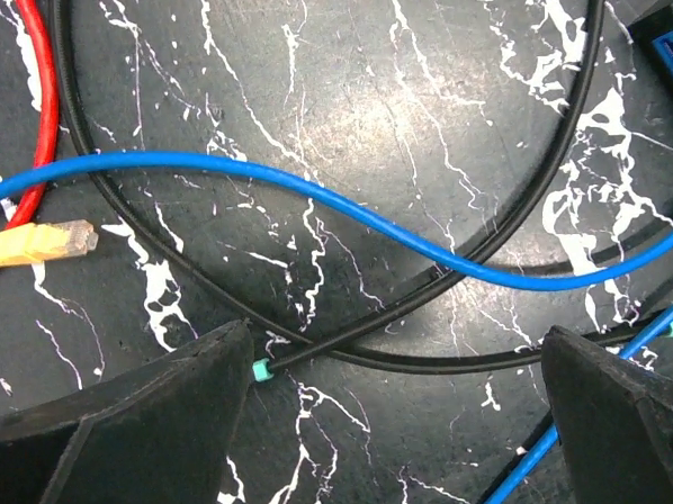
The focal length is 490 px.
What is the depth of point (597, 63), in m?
0.230
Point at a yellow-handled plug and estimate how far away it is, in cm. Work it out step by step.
Position in the image: (35, 242)
Opposite edges: (12, 228), (18, 265)
Apparent span = √((18 - 12)² + (265 - 228)²) = 37 px
Physical span ≈ 1.4 cm
Depth = focal length · physical span / apparent span = 490 · 1.4 / 37 = 18.5 cm
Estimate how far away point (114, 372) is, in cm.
21.3
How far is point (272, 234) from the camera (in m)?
0.217
